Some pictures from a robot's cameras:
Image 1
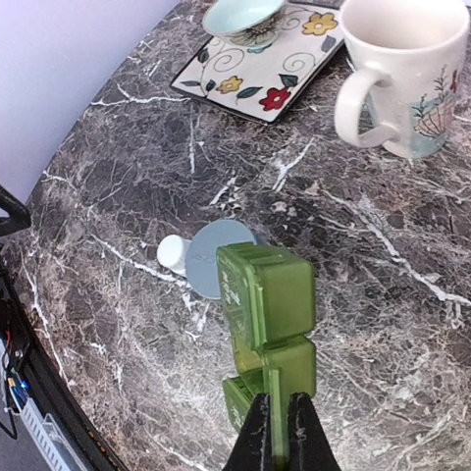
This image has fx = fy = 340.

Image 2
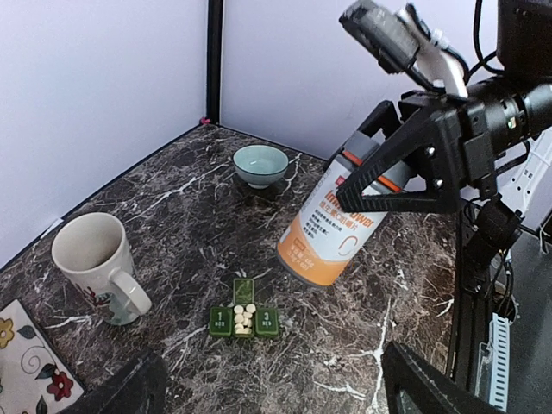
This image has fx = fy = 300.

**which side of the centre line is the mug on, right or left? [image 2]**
Left.

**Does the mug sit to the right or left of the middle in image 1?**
Right.

